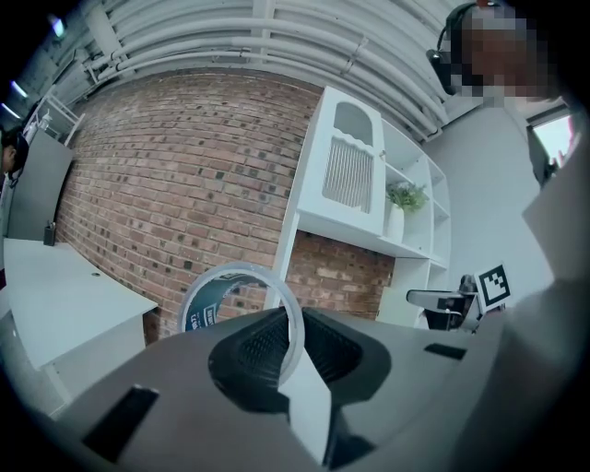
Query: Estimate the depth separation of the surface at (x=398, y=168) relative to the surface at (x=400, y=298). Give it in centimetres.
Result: The surface at (x=398, y=168) sits 20.2 centimeters further back.
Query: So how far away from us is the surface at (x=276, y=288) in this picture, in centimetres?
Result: Estimated at 9.9 centimeters.
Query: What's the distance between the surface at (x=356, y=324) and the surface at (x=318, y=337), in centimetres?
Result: Around 3.0 centimeters, point to point.
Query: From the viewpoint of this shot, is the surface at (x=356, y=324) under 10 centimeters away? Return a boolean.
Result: True
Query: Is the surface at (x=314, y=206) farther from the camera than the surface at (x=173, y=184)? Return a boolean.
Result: False
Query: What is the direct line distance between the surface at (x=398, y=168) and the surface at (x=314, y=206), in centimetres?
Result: 88.7 centimeters or so.
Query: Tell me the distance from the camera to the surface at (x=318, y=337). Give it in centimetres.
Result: 8.5 centimeters or so.
